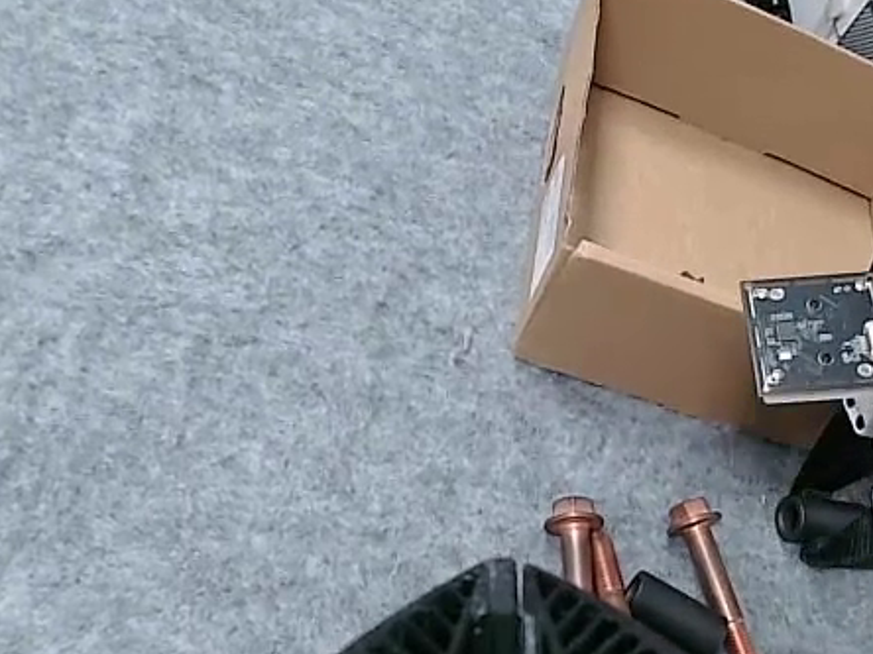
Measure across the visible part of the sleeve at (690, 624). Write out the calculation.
True span: about 3.7 cm
Edge pixels: (628, 587), (724, 645)
Span in pixels = sqrt((724 - 628)^2 + (645 - 587)^2) = 112 px
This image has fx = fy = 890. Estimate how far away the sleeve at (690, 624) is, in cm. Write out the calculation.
Depth = focal length * true span / span in pixels = 890 * 3.7 / 112 = 29.4 cm
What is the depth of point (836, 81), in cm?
42.9
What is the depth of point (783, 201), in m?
0.463
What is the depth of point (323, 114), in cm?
39.3
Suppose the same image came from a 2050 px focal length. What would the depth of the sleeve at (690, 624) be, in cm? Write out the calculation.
Depth = focal length * true span / span in pixels = 2050 * 3.7 / 112 = 67.7 cm
